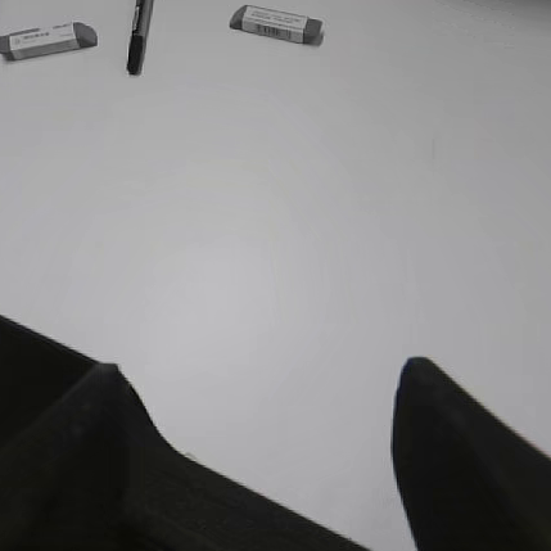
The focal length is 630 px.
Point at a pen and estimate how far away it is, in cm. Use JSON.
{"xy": [138, 55], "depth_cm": 43.0}
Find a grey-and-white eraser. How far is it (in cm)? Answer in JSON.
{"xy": [272, 23], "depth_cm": 43.5}
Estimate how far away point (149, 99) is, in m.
0.421
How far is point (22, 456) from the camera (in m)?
0.085
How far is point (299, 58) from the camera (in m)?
0.435
